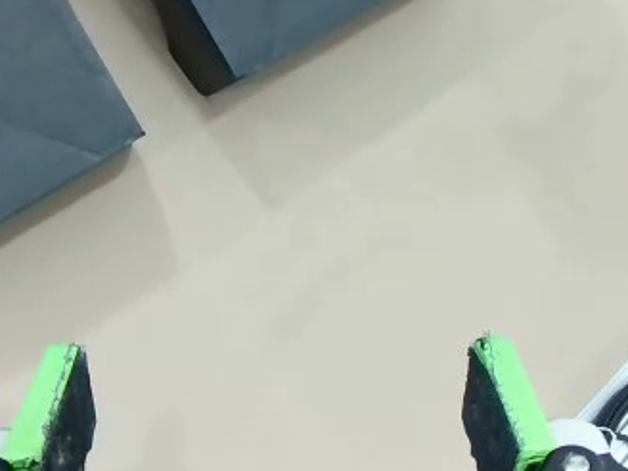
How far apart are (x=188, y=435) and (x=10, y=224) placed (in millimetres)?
164

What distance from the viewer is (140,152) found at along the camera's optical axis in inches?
16.28

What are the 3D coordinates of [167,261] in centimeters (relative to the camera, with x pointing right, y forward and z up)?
(-8.7, 40.7, -1.6)

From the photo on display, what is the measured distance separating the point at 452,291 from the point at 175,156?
0.199 metres

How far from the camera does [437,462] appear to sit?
42.7 centimetres

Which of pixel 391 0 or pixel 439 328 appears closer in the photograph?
pixel 439 328

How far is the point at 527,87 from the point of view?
0.493 m

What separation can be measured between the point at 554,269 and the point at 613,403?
0.241 meters

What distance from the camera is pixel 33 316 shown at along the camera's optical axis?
0.381 metres

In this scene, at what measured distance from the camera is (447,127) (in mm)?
469

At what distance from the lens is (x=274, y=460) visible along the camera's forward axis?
0.403 m

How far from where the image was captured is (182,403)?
395 millimetres

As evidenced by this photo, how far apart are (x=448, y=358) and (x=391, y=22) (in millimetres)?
235

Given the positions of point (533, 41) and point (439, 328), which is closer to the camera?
point (439, 328)

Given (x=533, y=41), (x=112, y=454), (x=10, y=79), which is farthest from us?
(x=533, y=41)

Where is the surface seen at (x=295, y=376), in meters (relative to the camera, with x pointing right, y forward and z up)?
(-0.010, 0.415, -0.086)

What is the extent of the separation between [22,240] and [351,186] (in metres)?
0.208

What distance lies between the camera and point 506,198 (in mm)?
471

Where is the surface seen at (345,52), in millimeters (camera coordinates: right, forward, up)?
(22, 459, 124)

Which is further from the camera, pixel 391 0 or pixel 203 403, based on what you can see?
pixel 391 0

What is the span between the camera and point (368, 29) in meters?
0.467

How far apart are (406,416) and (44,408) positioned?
34.4cm

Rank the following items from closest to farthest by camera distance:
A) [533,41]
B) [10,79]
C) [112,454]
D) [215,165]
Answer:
[10,79] → [112,454] → [215,165] → [533,41]
